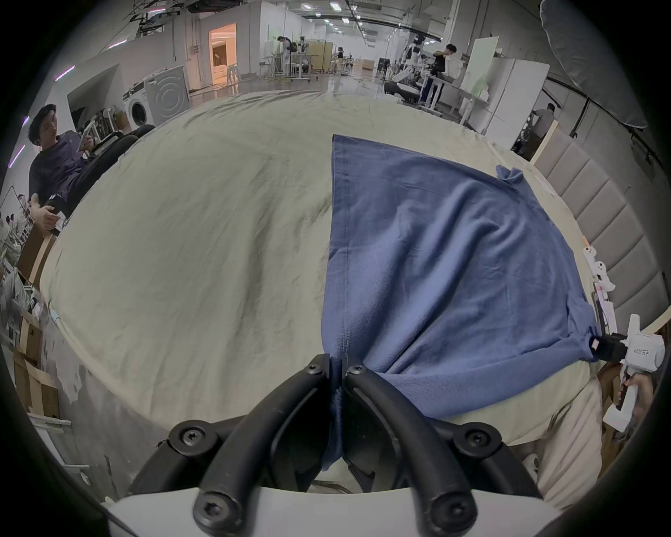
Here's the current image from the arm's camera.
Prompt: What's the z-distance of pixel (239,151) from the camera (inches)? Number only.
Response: 12.2

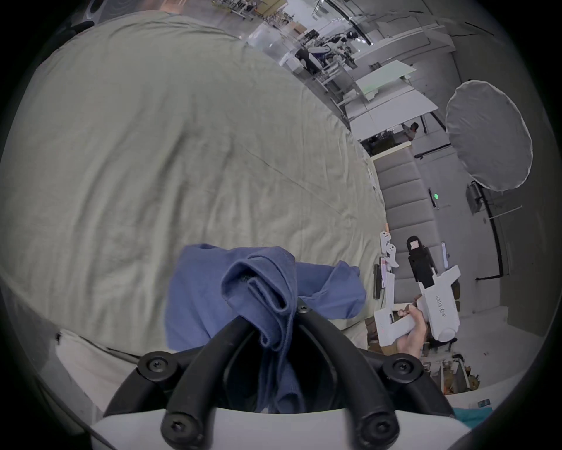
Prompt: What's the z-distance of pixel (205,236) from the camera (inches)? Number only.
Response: 8.8

